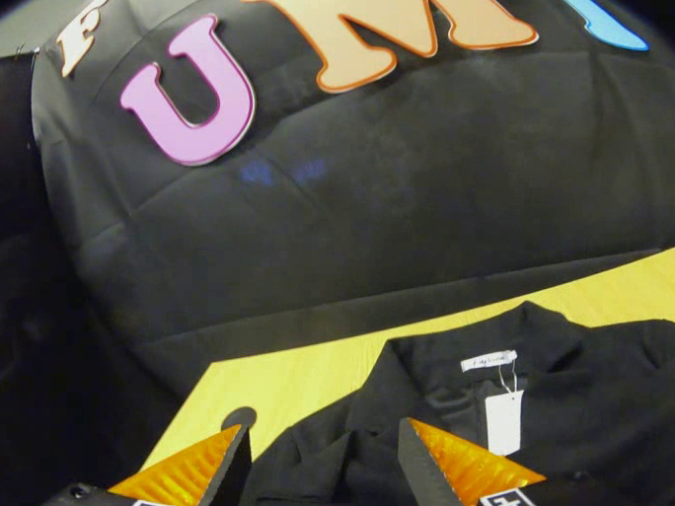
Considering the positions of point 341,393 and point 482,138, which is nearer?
point 341,393

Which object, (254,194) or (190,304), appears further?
(190,304)

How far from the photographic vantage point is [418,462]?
10.1 centimetres

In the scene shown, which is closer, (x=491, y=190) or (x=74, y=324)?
(x=491, y=190)

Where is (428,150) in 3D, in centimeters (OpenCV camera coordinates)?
(12.5, -16.5, 42.0)

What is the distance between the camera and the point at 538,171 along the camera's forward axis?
37.9cm

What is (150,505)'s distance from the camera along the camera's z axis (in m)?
0.051

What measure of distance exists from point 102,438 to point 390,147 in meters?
1.042

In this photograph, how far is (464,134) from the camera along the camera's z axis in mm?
395

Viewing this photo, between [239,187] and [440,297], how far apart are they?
382mm

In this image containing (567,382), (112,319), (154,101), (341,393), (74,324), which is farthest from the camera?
(112,319)

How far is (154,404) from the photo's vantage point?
0.730 m

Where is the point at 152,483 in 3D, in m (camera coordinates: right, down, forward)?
(-0.062, 0.084, 0.068)

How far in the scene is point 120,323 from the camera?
72.7cm

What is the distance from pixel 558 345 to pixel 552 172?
0.966 feet

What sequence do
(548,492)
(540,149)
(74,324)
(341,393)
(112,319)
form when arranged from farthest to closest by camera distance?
(112,319), (74,324), (540,149), (341,393), (548,492)

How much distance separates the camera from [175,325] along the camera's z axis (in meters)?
0.686

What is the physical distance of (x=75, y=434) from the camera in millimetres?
531

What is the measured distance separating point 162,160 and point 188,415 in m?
0.512

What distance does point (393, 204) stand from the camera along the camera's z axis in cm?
46.6

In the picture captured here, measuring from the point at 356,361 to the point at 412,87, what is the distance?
0.408 meters

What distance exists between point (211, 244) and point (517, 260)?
1.705 ft

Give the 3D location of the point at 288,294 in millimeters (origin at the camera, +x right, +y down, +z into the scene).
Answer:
(-86, 82, 573)
